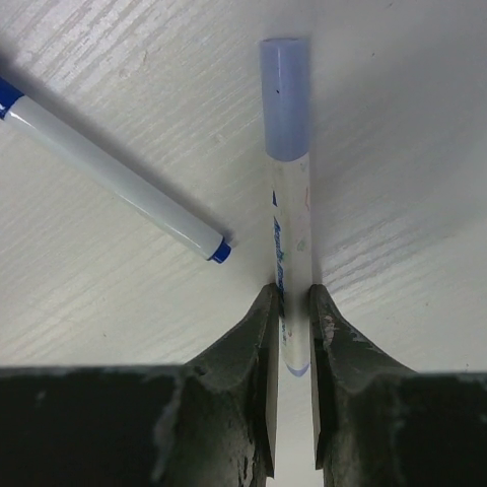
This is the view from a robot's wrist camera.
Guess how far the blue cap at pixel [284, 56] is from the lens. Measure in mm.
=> 99
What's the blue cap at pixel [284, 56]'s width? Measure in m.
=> 0.012
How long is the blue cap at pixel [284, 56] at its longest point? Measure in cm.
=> 3.1
